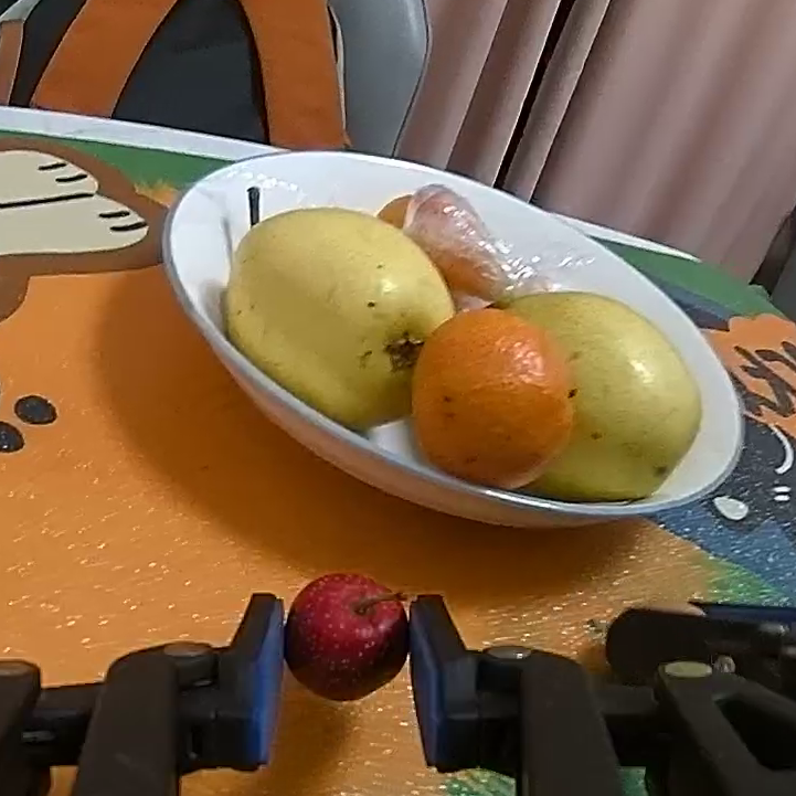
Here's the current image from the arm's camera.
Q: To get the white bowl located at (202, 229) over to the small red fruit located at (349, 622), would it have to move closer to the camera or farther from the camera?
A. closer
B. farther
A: A.
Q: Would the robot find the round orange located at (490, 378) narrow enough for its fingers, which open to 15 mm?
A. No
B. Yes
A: A.
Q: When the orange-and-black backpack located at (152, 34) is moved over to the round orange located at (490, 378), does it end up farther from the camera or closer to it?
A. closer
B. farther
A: A.
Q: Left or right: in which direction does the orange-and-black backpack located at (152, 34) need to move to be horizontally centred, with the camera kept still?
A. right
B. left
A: A.
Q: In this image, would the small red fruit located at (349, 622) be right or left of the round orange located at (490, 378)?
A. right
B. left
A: B.
